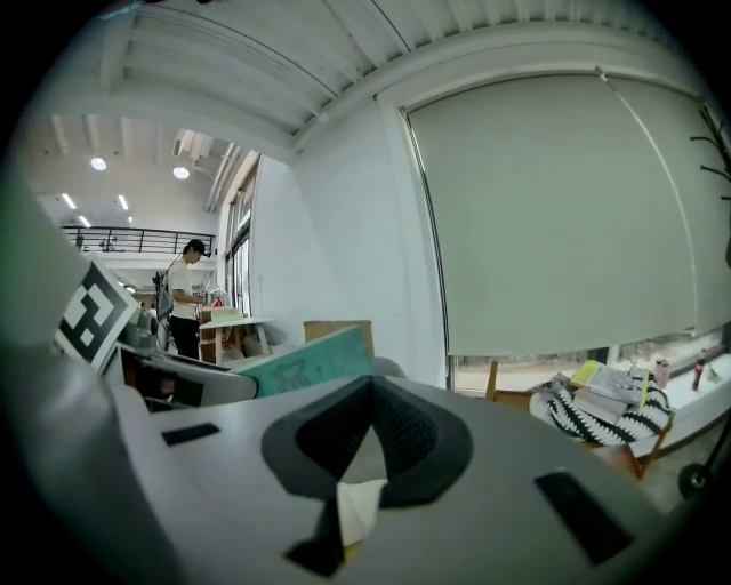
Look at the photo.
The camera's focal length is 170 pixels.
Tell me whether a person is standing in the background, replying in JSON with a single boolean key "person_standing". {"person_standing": true}
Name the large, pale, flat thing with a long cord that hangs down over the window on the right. a roller blind
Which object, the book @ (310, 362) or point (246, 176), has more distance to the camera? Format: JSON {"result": "point (246, 176)"}
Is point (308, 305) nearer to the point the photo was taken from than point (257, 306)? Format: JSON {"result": true}
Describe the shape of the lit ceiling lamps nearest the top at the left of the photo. They look round.
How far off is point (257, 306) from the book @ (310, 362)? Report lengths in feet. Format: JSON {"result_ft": 7.4}
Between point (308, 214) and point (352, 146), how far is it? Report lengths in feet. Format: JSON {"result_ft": 2.1}
